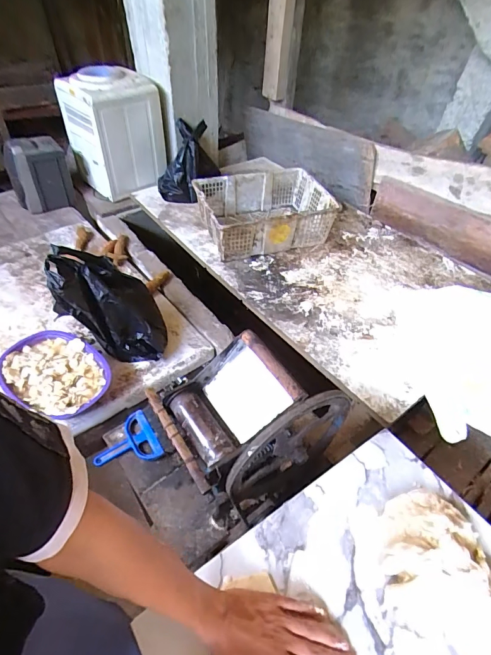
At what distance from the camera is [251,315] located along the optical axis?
1.245m

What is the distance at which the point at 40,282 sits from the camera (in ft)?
4.256

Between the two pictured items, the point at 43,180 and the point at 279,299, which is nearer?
the point at 279,299

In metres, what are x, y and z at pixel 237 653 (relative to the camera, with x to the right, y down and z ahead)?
(-0.009, 0.374, 0.436)

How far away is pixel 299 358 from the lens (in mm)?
1105

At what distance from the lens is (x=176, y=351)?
112.0 cm

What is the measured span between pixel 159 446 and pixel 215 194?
1.040 metres

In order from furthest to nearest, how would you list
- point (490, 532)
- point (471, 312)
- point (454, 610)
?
point (471, 312), point (490, 532), point (454, 610)

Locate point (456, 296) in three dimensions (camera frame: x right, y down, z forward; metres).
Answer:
(0.620, -0.092, 1.118)

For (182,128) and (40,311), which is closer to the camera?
(40,311)

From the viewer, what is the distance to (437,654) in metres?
0.471

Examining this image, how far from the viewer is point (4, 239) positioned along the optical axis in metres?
1.475

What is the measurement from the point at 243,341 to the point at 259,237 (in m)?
0.713

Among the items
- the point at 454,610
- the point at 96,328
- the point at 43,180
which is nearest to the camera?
the point at 454,610

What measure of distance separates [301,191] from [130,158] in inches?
28.55

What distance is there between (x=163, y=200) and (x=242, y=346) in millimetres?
1122

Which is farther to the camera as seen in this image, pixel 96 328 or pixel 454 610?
pixel 96 328

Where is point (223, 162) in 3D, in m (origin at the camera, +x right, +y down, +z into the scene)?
(-0.131, -0.965, 2.224)

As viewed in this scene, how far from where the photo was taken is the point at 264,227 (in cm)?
129.7

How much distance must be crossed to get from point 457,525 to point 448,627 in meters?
0.121

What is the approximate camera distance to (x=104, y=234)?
1521 mm

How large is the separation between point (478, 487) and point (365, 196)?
126.6 cm

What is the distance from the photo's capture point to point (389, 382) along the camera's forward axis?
102.9 centimetres
